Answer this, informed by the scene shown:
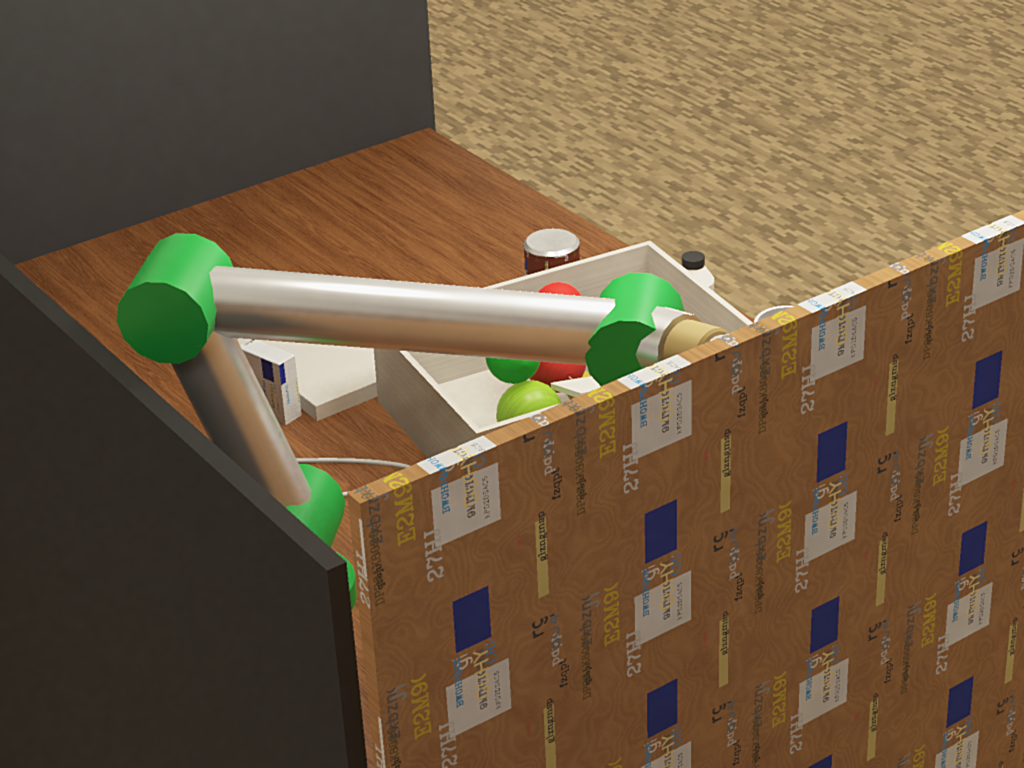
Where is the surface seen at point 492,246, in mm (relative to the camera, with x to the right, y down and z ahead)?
(-28, -197, 3099)

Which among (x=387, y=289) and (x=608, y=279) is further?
(x=608, y=279)

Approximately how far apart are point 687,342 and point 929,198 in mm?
2570

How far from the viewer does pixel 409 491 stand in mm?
1792

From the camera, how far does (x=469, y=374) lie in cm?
279.3

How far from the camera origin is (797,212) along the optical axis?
4637mm

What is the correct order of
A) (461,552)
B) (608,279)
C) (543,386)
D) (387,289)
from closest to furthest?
(461,552), (387,289), (543,386), (608,279)

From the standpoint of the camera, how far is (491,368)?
2603 mm

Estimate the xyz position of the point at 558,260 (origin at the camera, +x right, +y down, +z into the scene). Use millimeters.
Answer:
(61, -162, 2848)

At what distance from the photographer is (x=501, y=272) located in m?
3.032

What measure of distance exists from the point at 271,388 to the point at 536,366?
1.127ft

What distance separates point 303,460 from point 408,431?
0.449ft

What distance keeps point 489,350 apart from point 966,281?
495 mm

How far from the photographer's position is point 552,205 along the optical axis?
320.1cm

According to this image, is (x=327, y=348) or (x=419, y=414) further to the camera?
(x=327, y=348)

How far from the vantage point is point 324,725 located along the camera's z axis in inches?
78.89

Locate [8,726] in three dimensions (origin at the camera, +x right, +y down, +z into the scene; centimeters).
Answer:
(-70.6, 48.0, 303.9)

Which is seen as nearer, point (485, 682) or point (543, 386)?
point (485, 682)

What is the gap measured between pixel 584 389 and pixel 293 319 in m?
0.507

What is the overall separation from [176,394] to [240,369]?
0.573 metres

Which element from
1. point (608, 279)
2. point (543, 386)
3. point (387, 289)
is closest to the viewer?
point (387, 289)

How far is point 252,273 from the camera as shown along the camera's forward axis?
2.214m

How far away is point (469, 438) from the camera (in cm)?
248.7
